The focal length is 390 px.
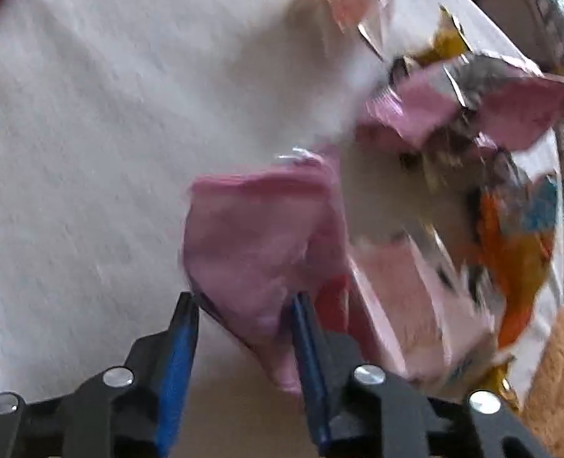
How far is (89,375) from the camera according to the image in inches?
4.86

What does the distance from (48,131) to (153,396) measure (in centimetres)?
11.1

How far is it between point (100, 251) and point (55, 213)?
22 millimetres

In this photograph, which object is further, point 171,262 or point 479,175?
point 479,175

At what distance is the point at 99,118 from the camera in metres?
0.14

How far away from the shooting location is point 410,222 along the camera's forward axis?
22.2cm

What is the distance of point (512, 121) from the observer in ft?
0.62

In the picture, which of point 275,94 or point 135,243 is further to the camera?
point 275,94

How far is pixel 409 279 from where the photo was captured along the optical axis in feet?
0.45

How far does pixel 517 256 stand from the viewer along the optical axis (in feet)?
0.67

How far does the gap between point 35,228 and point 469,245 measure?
0.26m

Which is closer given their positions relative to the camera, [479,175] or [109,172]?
[109,172]

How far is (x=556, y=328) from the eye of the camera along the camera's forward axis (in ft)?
1.08

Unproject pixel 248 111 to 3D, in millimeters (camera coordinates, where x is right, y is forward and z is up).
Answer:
(-15, 175, 55)

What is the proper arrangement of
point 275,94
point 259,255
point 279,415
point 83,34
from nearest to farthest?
point 259,255
point 83,34
point 279,415
point 275,94

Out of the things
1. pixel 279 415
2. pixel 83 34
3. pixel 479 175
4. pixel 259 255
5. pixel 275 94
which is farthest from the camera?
pixel 479 175

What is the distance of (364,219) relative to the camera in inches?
7.96

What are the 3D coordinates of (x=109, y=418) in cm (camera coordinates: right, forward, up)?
(-3.2, 6.3, -3.7)

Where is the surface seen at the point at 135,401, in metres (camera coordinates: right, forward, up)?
(-0.030, 0.072, -0.037)

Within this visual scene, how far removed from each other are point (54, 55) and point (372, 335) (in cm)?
16.6

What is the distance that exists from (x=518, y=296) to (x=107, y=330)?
226mm

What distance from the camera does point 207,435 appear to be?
0.14 meters

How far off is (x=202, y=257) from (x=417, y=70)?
188 millimetres
